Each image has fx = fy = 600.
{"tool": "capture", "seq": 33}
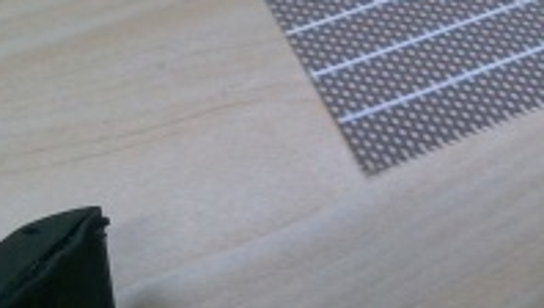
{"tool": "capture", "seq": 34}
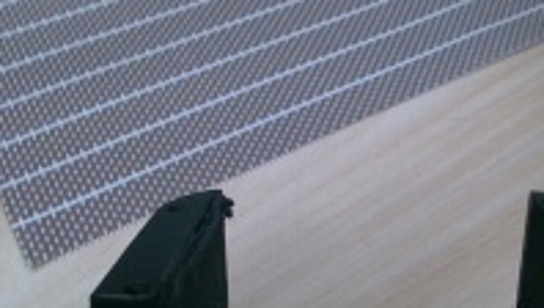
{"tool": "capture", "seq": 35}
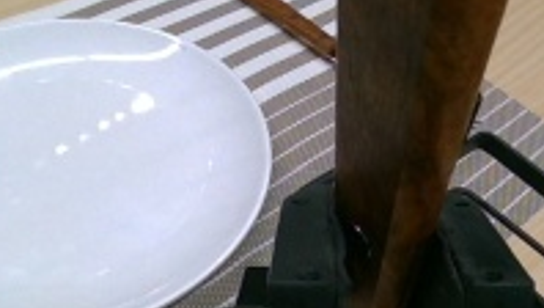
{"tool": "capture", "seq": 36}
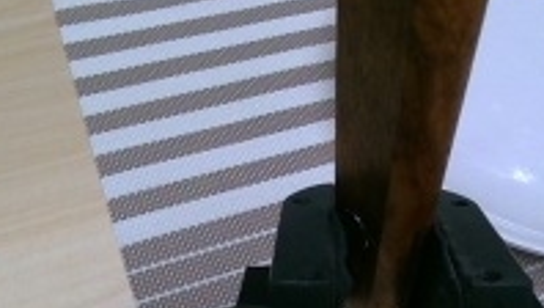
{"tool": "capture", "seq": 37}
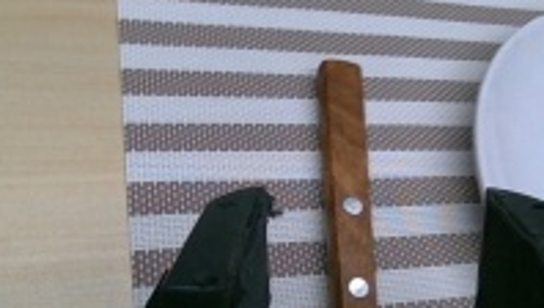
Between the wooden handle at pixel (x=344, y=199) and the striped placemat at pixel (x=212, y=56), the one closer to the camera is the wooden handle.
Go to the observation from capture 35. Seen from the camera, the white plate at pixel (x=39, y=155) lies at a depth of 12.2 inches.
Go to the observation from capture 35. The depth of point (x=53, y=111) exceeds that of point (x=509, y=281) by 10.1 inches.
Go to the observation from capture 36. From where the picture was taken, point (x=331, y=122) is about 10.8 inches away.
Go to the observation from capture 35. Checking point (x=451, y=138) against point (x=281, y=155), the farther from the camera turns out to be point (x=281, y=155).
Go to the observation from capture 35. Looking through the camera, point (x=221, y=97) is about 13.1 inches away.
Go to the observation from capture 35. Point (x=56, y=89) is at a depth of 13.4 inches.
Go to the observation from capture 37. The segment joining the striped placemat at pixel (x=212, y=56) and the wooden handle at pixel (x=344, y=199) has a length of 2.9 inches.
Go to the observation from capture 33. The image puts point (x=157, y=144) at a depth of 4.6 inches.
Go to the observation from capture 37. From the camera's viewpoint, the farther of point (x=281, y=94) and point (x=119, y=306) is point (x=281, y=94).
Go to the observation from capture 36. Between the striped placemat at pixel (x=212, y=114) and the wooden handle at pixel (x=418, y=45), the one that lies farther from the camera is the striped placemat.
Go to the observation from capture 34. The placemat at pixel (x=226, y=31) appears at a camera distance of 7.6 inches.
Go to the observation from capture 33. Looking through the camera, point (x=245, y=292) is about 3.9 inches away.
